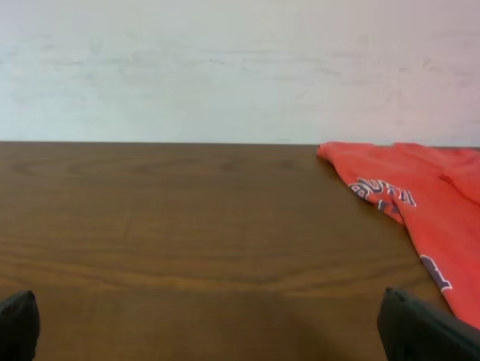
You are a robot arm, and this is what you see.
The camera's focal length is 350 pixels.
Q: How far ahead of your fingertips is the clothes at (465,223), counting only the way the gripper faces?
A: Approx. 271 millimetres.
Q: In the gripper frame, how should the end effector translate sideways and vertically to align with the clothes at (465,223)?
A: 295 millimetres to the right / 126 millimetres down.
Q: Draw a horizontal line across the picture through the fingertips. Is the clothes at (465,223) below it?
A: No.
